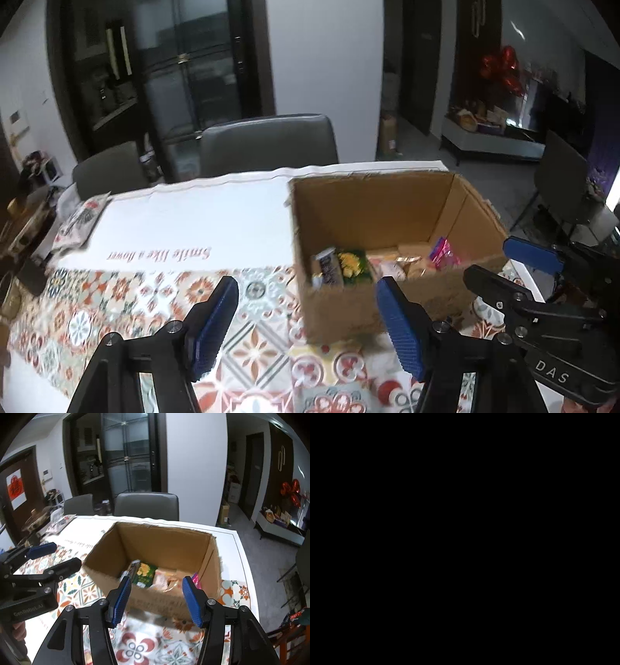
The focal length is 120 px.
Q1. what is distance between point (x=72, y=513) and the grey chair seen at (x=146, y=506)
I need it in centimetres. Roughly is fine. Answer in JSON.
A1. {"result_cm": 66}

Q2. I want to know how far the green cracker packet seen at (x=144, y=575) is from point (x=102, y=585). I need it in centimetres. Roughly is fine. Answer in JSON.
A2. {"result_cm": 14}

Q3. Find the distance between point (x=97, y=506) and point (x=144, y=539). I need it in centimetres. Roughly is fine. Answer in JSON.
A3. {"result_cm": 227}

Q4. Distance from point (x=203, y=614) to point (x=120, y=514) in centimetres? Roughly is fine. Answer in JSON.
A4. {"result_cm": 68}

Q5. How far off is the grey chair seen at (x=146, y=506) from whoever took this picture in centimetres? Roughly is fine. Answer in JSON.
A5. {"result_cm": 61}

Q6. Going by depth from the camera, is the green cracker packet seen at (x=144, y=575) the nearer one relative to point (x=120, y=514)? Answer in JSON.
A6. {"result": true}

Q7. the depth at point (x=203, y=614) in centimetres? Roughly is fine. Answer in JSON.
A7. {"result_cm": 7}

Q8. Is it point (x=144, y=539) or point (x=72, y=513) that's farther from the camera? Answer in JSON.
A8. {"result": "point (x=72, y=513)"}

